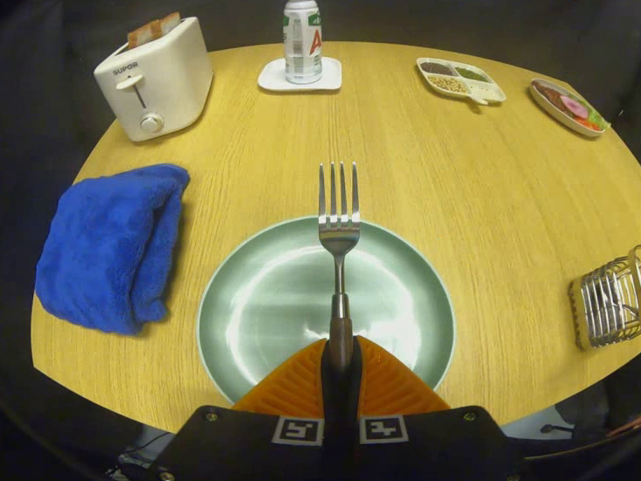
From the camera, how far is pixel <395, 109>? Roughly is fine.

about 0.35 meters

What distance is pixel <501, 266> from the camera at? Roughly is fine.

about 0.24 meters

Tell which is farther away: pixel <214, 377> or pixel <239, 281>.

pixel <239, 281>

How far does pixel <443, 385> lie from the point of view of this shot? Roughly is fine.

about 0.19 meters

Say how far pixel <214, 377> is from pixel <395, 109>. Roughly is fine.

about 0.42 meters

Find the distance between pixel <496, 241> and the camera. Roughly is fine.

about 0.25 meters

If I drew a straight line from pixel <369, 104> to pixel <501, 266>, how long would it be? Roughly is fine.

about 0.30 meters

